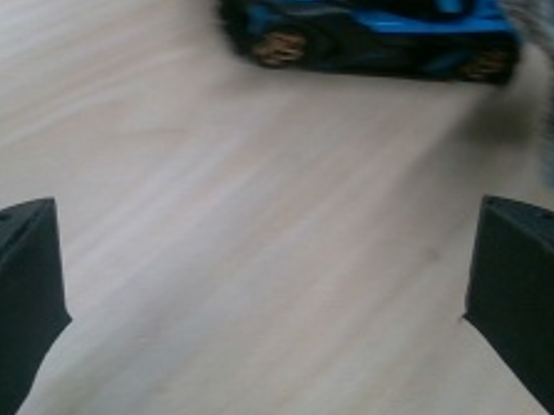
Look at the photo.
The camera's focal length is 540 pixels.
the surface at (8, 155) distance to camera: 15.7 centimetres
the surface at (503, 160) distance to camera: 22.5 centimetres
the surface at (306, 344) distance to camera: 16.0 centimetres
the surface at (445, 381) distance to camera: 16.9 centimetres
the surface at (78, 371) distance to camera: 13.6 centimetres
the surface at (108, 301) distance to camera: 14.7 centimetres
